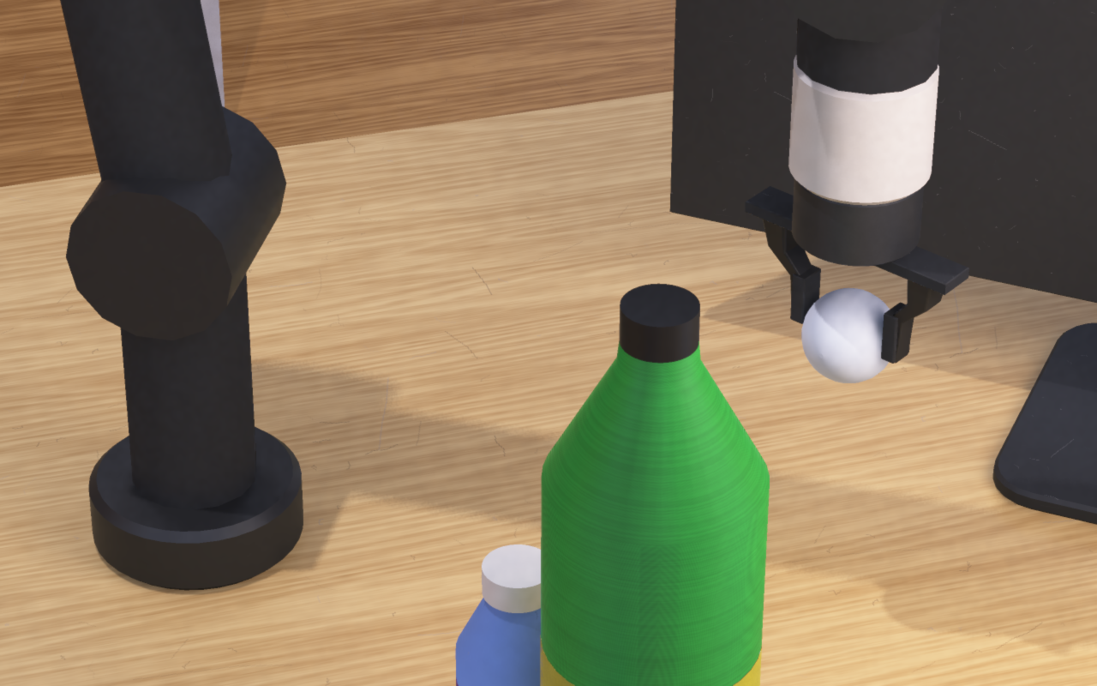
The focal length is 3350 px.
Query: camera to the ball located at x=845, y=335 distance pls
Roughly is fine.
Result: ~148 cm
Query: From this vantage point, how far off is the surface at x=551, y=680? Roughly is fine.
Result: ~132 cm
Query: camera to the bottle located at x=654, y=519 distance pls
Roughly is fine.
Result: ~125 cm
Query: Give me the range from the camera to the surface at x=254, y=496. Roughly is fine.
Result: ~161 cm
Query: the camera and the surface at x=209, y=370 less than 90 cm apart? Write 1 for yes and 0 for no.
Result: 0
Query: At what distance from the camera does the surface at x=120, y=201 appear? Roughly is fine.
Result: ~150 cm
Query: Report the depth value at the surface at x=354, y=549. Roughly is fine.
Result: ~164 cm
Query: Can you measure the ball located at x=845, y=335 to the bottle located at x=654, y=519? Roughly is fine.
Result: ~26 cm
